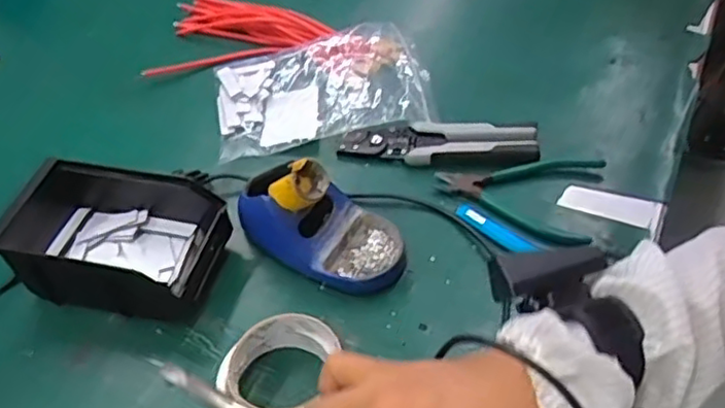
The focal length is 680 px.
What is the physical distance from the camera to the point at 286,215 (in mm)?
563

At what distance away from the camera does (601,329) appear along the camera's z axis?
0.387 metres

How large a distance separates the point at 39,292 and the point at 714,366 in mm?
517

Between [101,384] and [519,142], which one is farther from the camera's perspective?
[519,142]

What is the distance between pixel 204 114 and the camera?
0.716m

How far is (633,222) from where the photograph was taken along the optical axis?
0.594 meters

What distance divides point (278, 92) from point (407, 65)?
0.461ft

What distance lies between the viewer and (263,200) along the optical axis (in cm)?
56.0

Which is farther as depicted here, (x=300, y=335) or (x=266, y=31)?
(x=266, y=31)

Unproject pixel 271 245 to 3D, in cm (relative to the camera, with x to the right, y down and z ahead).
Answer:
(-7.8, 3.6, 58.0)

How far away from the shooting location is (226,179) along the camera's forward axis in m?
0.658

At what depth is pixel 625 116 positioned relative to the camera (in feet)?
2.262

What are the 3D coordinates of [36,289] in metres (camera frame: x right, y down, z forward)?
(-0.279, 0.073, 0.579)

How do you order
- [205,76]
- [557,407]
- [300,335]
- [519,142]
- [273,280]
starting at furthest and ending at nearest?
1. [205,76]
2. [519,142]
3. [273,280]
4. [300,335]
5. [557,407]

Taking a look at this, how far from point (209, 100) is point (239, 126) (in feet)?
0.192

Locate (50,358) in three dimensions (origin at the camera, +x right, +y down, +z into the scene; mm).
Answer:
(-253, 125, 549)

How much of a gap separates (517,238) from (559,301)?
0.169 meters

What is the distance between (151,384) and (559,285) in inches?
12.42

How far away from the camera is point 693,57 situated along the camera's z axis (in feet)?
2.430

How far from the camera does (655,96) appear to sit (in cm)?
69.6

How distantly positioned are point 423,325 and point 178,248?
0.732 ft

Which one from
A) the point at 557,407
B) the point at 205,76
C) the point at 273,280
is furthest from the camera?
the point at 205,76

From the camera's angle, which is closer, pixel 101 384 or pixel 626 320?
pixel 626 320
